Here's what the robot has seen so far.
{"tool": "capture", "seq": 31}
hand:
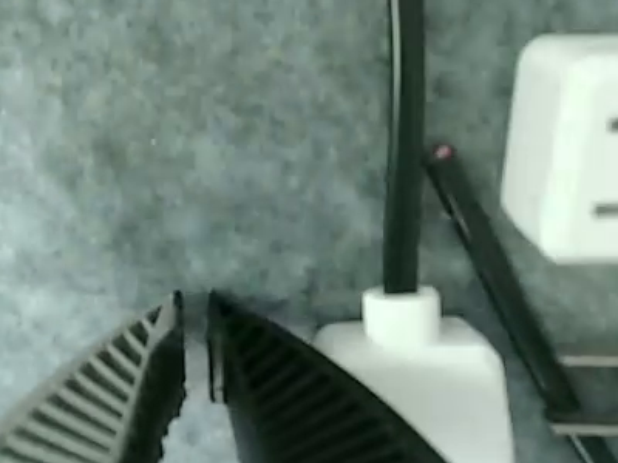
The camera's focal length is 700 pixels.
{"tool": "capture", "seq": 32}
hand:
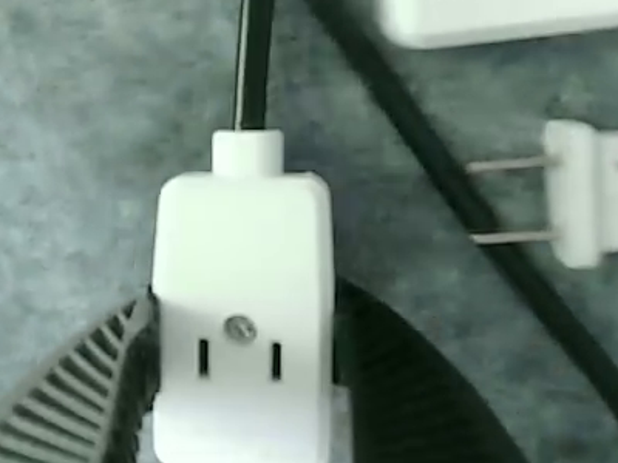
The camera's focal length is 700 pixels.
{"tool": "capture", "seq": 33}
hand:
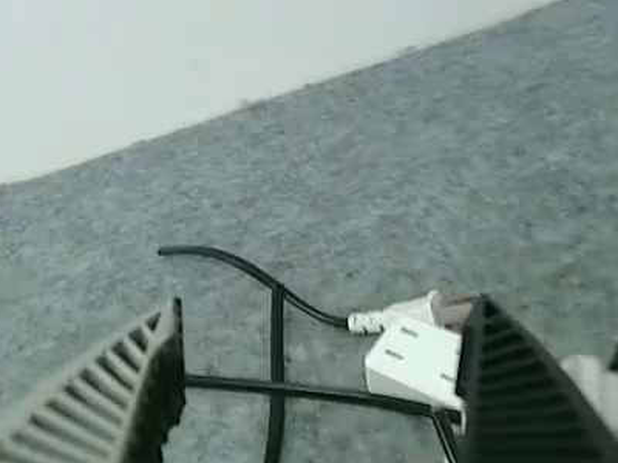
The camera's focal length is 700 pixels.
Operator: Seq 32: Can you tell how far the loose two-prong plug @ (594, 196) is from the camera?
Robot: About 4.5 in.
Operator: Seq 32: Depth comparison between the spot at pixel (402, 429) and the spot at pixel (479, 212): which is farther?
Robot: The spot at pixel (479, 212).
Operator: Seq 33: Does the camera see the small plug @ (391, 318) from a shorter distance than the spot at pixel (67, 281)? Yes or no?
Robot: Yes.
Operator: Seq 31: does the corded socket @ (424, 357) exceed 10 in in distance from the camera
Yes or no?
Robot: No.
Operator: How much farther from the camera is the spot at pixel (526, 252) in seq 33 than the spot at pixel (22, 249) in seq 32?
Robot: 7.3 in.
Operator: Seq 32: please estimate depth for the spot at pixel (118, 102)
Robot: About 4.9 in.
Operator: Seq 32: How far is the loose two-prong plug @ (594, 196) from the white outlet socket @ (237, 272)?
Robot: About 2.3 in.
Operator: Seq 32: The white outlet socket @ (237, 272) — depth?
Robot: About 4.4 in.
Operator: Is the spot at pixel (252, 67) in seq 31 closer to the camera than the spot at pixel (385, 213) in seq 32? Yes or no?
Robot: Yes.
